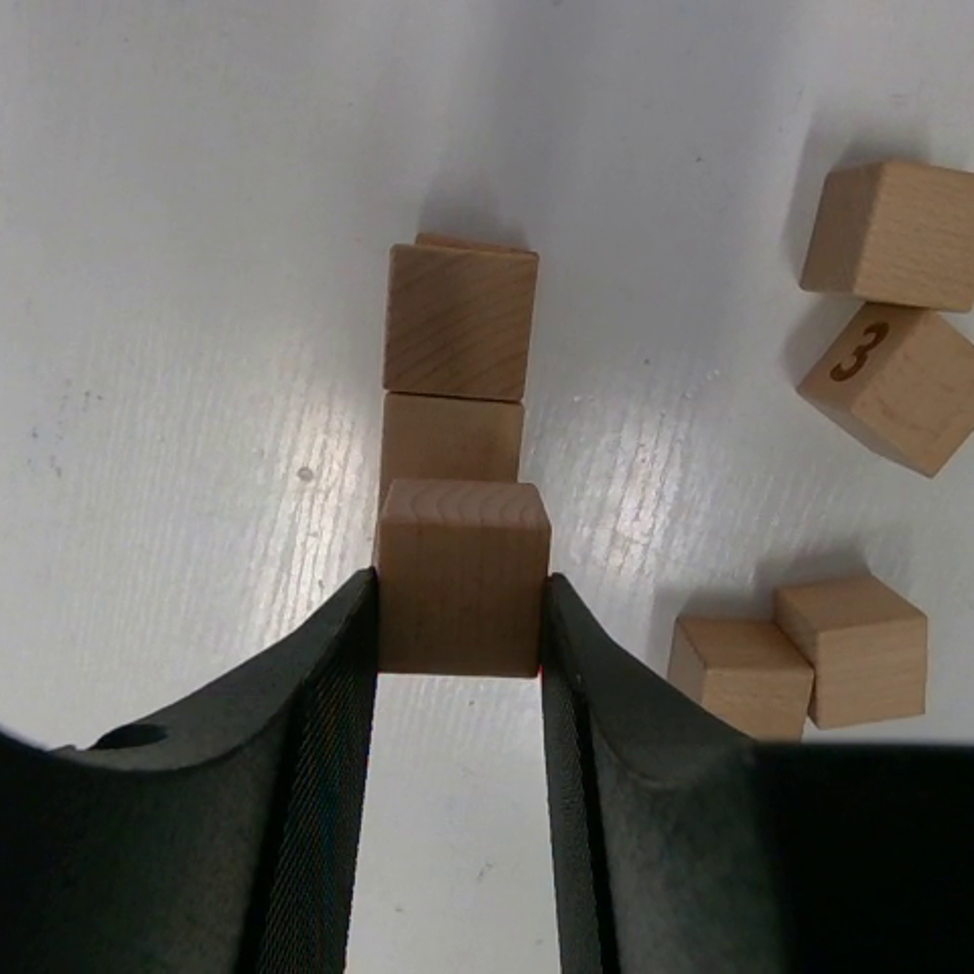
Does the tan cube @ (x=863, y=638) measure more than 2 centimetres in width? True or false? True.
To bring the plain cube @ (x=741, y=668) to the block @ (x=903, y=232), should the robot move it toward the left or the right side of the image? Right.
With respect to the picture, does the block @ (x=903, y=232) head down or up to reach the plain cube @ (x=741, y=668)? Down.
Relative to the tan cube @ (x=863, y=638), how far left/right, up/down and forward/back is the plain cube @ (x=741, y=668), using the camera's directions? Left: 3.1 centimetres / down: 0.8 centimetres / forward: 0.2 centimetres.
